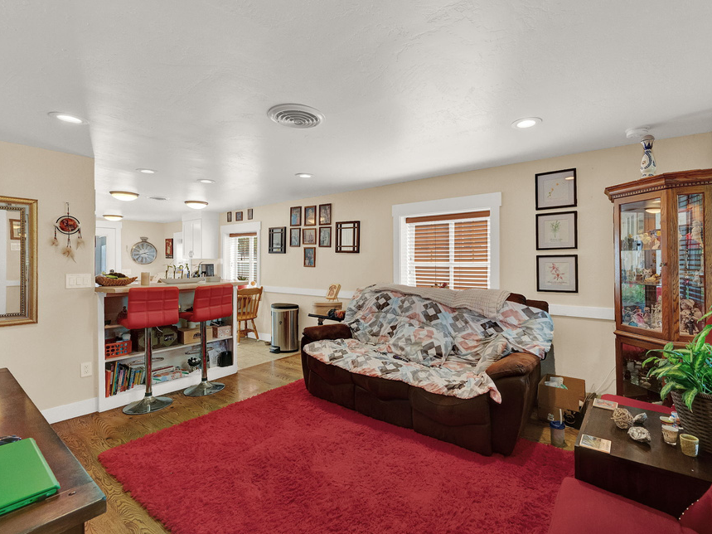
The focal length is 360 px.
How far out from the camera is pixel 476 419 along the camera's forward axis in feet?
7.68

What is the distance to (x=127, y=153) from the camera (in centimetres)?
338

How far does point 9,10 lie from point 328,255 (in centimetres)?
397

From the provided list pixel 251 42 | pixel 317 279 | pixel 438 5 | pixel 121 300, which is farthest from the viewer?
pixel 317 279

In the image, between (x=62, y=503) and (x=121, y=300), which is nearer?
(x=62, y=503)

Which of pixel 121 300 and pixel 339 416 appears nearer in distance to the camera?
pixel 339 416

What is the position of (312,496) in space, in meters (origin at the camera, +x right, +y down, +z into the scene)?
(-0.24, 1.29, 2.04)

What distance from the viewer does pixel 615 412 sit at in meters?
1.51

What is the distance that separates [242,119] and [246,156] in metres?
0.91

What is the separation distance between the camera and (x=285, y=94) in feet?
7.04

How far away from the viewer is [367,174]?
13.1ft

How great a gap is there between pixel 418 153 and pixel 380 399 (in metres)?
2.13

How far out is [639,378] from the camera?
8.23 feet

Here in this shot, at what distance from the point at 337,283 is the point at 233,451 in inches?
111

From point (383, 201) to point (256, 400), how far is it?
269 cm

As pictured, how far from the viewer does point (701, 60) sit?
1.62 meters

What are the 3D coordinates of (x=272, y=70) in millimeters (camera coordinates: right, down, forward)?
(-414, -995, 1862)

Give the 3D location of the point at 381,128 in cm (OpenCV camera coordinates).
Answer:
(20, -101, 262)

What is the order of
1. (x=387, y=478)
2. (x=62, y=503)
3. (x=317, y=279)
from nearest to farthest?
(x=62, y=503) → (x=387, y=478) → (x=317, y=279)

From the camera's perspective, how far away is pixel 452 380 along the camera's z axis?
255cm

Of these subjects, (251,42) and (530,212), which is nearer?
(251,42)

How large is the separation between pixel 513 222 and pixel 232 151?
107 inches

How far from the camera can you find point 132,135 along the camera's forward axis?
2.89 m
